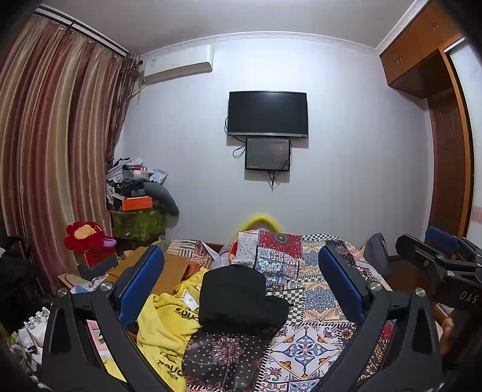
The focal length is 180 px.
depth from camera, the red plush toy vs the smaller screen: closer
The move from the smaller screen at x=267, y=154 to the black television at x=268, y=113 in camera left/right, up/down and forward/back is 1 centimeter to the right, 37 centimeters up and 5 centimeters back.
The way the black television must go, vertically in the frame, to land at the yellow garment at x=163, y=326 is down.
